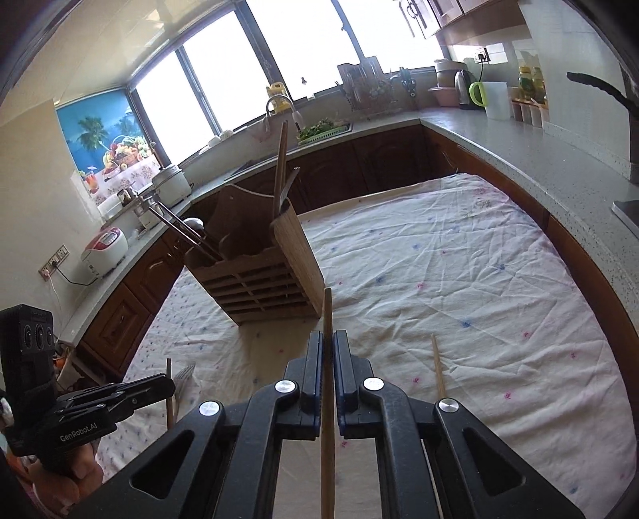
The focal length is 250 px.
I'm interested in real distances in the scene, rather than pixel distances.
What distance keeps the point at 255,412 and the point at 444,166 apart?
1.03 meters

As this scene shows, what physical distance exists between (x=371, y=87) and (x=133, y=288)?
168.9 centimetres

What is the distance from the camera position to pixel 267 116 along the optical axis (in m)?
1.46

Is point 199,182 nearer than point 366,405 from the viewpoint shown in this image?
No

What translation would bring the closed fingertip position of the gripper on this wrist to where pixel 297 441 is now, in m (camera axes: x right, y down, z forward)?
(-0.028, 0.127, 0.070)

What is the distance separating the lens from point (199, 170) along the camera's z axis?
179.8 cm

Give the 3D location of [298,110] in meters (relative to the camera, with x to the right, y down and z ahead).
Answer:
(-0.179, -1.121, 1.411)

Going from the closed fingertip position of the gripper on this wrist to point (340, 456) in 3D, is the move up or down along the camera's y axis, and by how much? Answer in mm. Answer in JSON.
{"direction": "down", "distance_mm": 125}

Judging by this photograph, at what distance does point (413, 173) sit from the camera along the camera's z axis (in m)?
1.13

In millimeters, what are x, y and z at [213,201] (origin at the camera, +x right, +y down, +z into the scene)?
(-686, -449, 1365)

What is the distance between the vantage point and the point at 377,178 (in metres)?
1.19

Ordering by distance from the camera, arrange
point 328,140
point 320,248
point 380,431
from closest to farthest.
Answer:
point 380,431
point 320,248
point 328,140

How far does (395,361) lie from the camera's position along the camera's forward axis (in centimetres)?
23.1

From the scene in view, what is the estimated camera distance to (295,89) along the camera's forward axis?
1443 mm

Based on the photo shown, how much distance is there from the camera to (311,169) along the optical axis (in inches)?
47.09

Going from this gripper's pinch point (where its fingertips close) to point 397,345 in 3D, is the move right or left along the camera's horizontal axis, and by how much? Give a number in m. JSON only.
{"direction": "right", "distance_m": 0.076}

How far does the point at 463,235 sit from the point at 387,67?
1.61 metres

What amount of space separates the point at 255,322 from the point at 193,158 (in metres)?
2.04

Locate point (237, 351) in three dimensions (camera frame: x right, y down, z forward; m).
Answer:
(-0.122, 0.108, 0.319)

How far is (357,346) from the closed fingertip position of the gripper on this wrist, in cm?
14.3

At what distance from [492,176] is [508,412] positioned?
1.688ft

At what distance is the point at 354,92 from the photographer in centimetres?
117.4

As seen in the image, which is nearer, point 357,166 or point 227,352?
point 227,352

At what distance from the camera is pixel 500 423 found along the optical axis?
0.14 metres

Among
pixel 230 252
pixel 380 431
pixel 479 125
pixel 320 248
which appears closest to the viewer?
pixel 380 431

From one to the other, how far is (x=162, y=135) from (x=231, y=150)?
3.047 ft

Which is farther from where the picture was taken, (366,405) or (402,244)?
(402,244)
